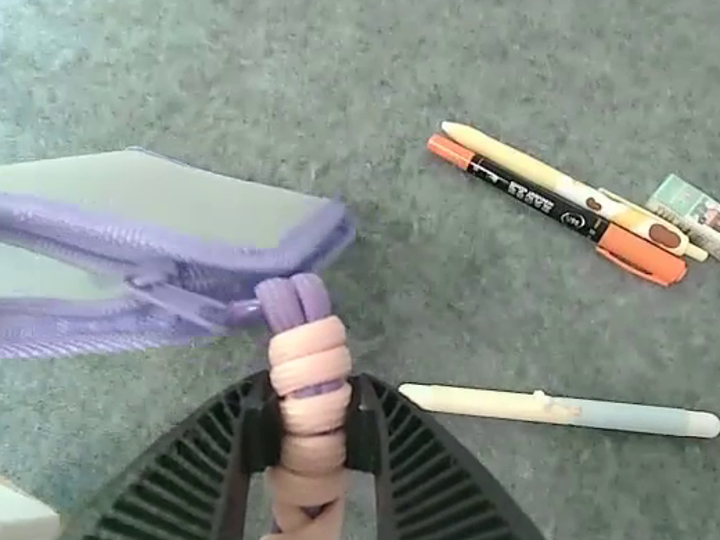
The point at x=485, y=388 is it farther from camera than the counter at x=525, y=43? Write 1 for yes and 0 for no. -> 0
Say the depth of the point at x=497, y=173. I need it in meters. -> ~0.319 meters.
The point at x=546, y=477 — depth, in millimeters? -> ~281 millimeters.
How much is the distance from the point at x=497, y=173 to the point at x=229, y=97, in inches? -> ~6.2 inches.
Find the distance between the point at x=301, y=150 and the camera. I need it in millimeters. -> ~343 millimeters.
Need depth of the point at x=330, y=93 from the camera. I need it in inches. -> ~13.9 inches.
